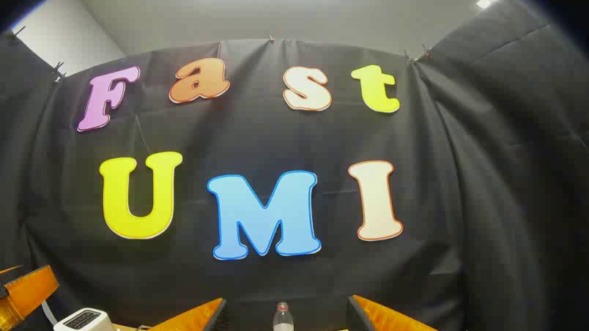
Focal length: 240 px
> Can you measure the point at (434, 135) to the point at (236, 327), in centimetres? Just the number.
108.9
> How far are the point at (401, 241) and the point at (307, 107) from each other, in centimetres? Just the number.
61.6
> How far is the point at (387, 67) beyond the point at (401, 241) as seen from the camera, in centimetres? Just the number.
17.8
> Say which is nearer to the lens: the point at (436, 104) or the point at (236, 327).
point at (236, 327)
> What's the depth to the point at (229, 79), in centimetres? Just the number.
78.6
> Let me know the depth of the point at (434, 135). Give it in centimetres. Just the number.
80.7
